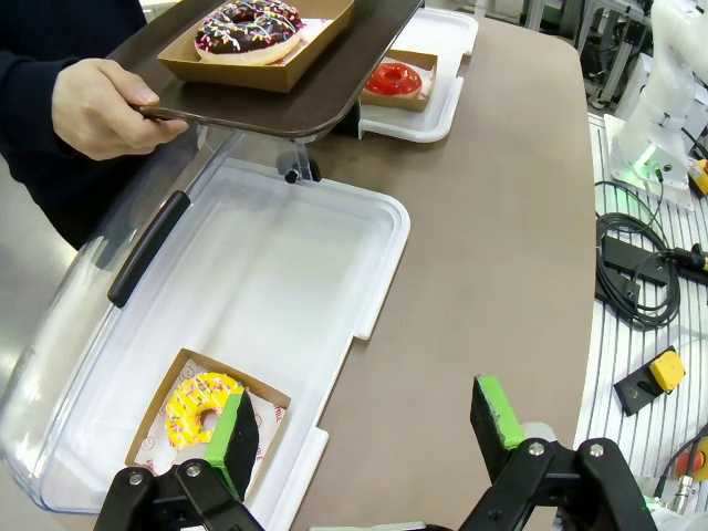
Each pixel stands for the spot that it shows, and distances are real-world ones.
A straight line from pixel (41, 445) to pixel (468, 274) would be 0.559 meters long.
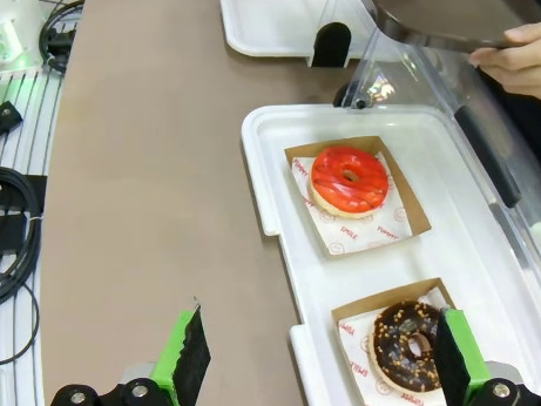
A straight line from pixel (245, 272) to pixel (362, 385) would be 0.161 meters long.
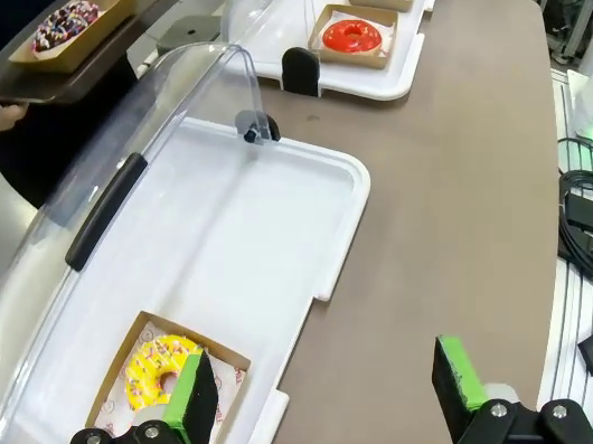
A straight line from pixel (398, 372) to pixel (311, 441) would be 0.109 meters long.
